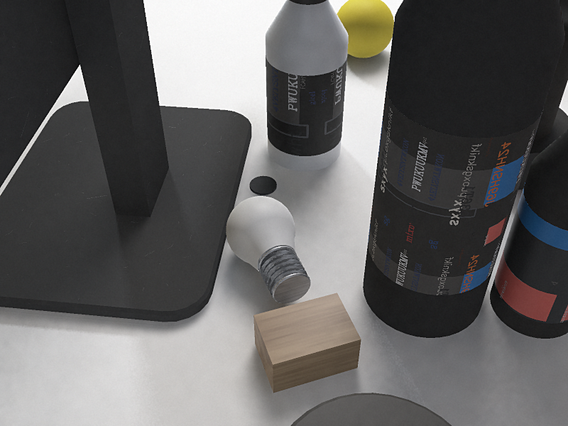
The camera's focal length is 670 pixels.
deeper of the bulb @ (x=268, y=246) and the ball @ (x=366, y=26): the ball
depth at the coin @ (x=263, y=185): 507 millimeters
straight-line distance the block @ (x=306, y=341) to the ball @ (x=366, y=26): 341 millimeters
